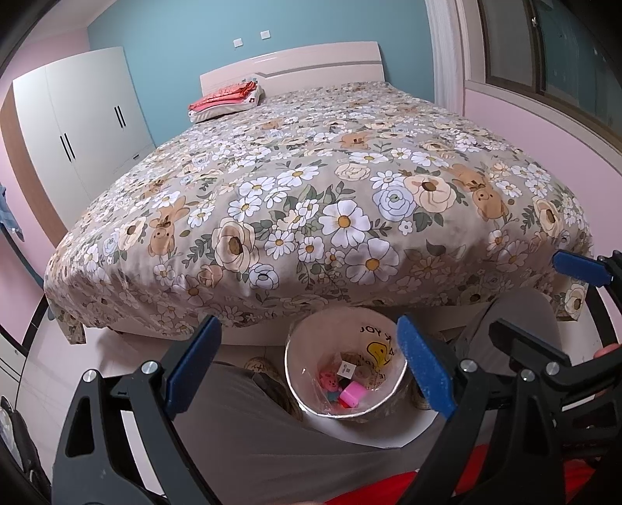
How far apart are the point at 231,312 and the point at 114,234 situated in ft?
1.150

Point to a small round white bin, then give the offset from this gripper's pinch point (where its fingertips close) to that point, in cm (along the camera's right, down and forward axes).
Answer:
(331, 334), offset (5.4, 15.7, 42.4)

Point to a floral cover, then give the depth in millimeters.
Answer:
[311,194], 386 millimeters

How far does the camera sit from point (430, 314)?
58.7 cm

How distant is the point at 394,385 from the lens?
1.301 feet

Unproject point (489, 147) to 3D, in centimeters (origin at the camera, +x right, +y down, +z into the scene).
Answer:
(49.7, -29.6, 46.6)

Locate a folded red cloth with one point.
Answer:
(226, 97)

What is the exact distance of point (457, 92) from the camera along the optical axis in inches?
53.41

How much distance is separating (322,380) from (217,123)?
172.9 centimetres

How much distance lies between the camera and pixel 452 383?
0.063 metres

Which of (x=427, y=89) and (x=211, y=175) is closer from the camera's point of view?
(x=211, y=175)

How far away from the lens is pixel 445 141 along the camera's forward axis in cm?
51.7

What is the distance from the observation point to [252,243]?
37.5cm

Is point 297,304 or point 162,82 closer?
point 297,304

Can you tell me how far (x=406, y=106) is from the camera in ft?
2.948

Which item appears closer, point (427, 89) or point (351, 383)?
point (351, 383)

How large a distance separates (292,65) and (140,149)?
190.9 cm

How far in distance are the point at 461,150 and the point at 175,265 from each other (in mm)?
691

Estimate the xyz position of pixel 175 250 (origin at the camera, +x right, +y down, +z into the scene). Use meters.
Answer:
(-0.243, -0.009, 0.388)

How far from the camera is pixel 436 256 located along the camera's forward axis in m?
0.329
